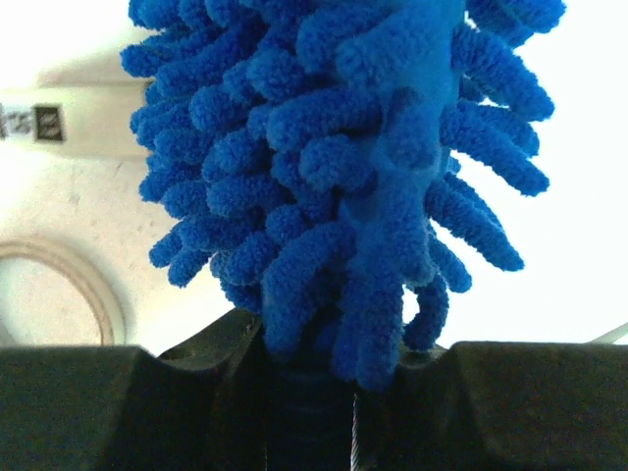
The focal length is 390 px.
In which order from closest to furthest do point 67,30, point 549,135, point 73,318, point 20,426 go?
point 20,426, point 549,135, point 67,30, point 73,318

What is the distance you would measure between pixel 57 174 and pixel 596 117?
0.237 m

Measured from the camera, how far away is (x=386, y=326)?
0.227 ft

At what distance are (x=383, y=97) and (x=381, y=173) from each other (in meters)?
0.013

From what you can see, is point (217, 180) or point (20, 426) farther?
point (217, 180)

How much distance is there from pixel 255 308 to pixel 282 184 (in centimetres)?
3.5

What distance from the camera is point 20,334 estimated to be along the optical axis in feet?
0.739

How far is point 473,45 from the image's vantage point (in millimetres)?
69

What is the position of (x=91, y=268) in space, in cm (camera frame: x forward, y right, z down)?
(20.1, -11.7, 1.7)

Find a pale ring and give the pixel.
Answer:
[59,285]

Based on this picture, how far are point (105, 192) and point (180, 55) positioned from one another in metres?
0.127

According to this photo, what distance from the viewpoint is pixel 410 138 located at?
2.53 inches

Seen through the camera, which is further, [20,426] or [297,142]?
[297,142]

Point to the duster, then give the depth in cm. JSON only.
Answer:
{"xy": [343, 147], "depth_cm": 6.6}

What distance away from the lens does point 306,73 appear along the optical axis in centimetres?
6.7

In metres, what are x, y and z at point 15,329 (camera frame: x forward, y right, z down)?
(0.225, -0.176, 0.055)

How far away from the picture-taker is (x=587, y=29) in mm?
134

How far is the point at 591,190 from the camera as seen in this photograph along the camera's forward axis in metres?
0.149

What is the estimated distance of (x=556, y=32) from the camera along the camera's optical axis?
13.6 cm
